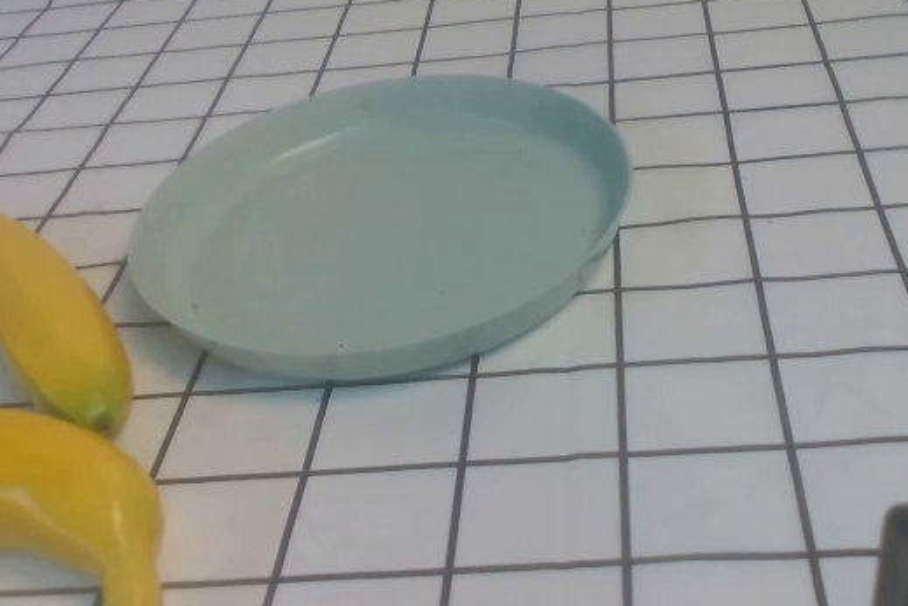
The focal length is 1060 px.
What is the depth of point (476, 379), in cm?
33.2
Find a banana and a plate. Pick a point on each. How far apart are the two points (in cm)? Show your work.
Banana: at (60, 340), depth: about 32.5 cm
Plate: at (382, 228), depth: about 39.6 cm
Difference across the image: about 9.7 cm
Depth difference = 39.6 - 32.5 = 7.1 cm
Total distance = sqrt(difference across the image^2 + depth difference^2) = sqrt(9.7^2 + 7.1^2) = 12.0 cm
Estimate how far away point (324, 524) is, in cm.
29.6
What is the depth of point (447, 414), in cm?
32.3
